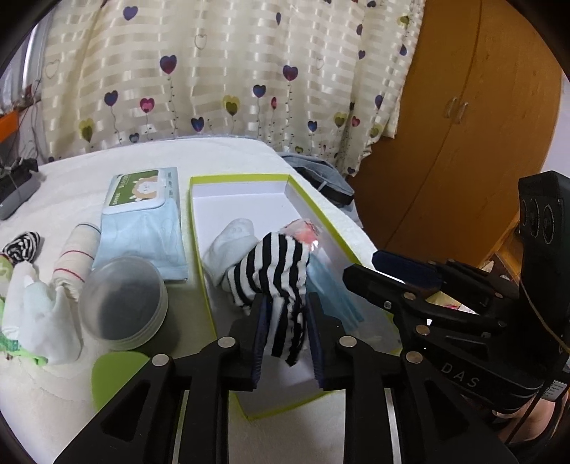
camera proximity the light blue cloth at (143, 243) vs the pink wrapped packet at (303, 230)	The light blue cloth.
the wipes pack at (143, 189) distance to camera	17.3 centimeters.
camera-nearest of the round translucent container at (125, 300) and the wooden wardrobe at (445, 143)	The round translucent container.
